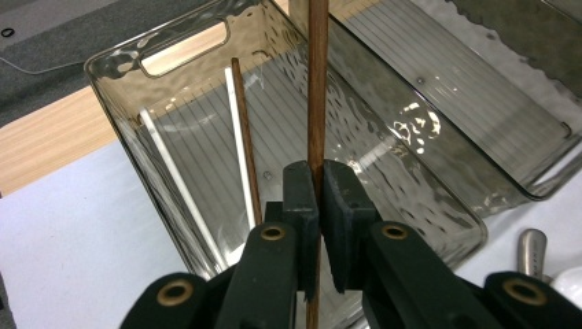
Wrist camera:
depth order the spot at pixel (507, 246) vs the spot at pixel (199, 303) - farther ... spot at pixel (507, 246)
the spot at pixel (529, 62) depth estimate (inches) ... 10.9
measured distance the spot at pixel (529, 62) to the spot at pixel (199, 303) (inches) ... 13.8
range to the spot at pixel (239, 22) (inches) ... 10.9
the spot at pixel (354, 37) depth (inches) ... 9.0
the spot at pixel (74, 154) camera depth (inches) ... 11.6
camera range to the spot at pixel (18, 71) (inches) ... 45.1
